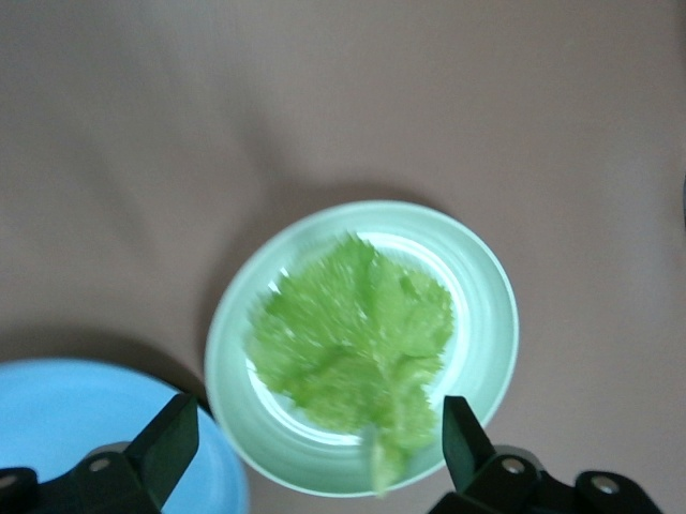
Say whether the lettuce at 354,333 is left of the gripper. No
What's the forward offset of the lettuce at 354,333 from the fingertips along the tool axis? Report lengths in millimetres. About 95 millimetres
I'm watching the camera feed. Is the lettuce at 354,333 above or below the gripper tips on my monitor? Above
